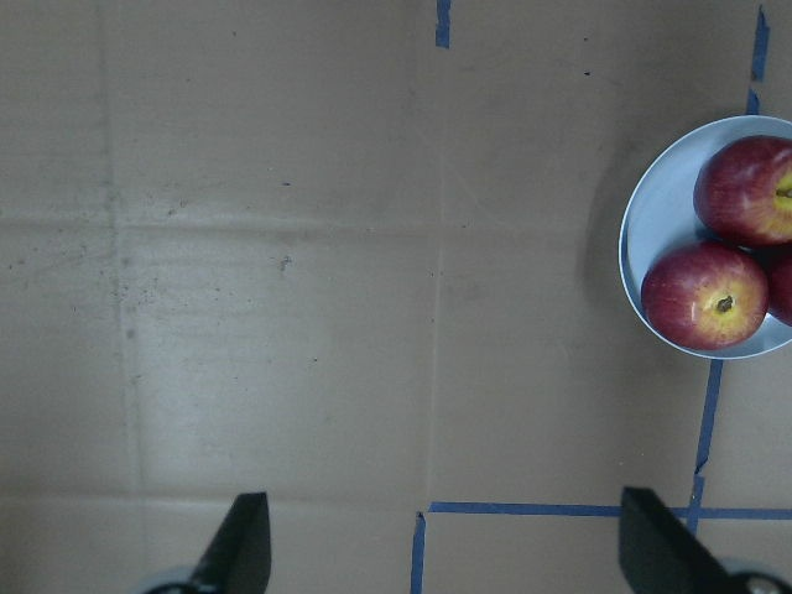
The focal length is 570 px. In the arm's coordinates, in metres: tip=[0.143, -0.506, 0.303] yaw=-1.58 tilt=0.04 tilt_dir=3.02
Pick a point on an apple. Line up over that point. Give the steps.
Apple: at (705, 291)
Going straight down, the gripper lands at: (416, 318)
Error right in the image ≈ 0.195 m
Error up in the image ≈ 0.029 m
Image right, in the arm's axes = (cos(yaw), sin(yaw)) = (cos(-1.58), sin(-1.58)) = (-0.009, -1.000)
Image up, in the arm's axes = (-sin(yaw), cos(yaw)) = (1.000, -0.009)
Move = error right × image right + error up × image up = 0.195 × (-0.009, -1.000) + 0.029 × (1.000, -0.009) = (0.027, -0.195) m
Goal = tip + move = (0.143, -0.506) + (0.027, -0.195) = (0.170, -0.701) m
Distance to move = √(0.027² + (-0.195)²) = 0.197 m
Lined up to begin with (within 0.02 m)? 0.197 ≥ 0.02, so no
